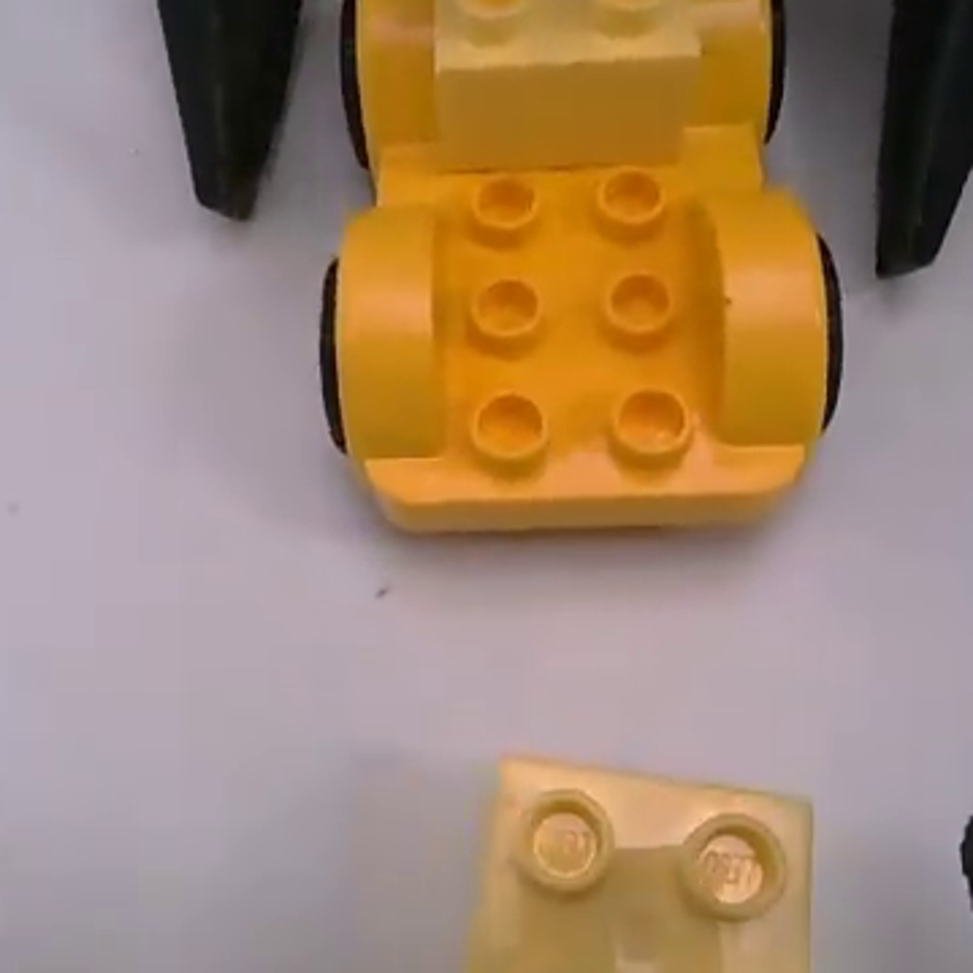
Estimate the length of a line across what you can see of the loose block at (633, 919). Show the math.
Actual size ≈ 3.2 cm
Opposite edges: (471, 918), (808, 922)
Apparent size = √((808 − 471)² + (922 − 918)²) = 337 px
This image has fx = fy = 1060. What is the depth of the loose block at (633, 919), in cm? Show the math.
Distance from the camera = focal length × actual size / apparent size = 1060 × 3.2 / 337 = 10.1 cm
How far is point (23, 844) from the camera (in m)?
0.129
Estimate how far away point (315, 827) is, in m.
0.128
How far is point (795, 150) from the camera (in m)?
0.166
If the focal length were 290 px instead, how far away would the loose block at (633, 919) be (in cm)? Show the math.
Distance from the camera = focal length × actual size / apparent size = 290 × 3.2 / 337 = 2.8 cm
